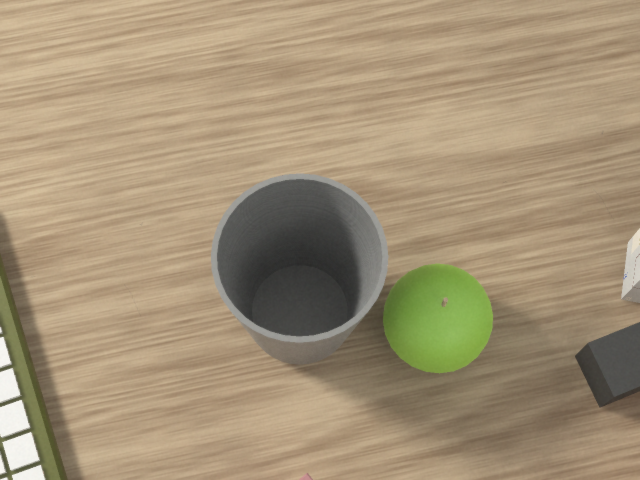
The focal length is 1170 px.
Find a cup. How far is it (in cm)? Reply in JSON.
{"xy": [299, 264], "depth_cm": 68.6}
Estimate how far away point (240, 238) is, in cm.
61.5
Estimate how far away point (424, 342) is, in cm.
62.7
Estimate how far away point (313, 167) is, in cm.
71.1
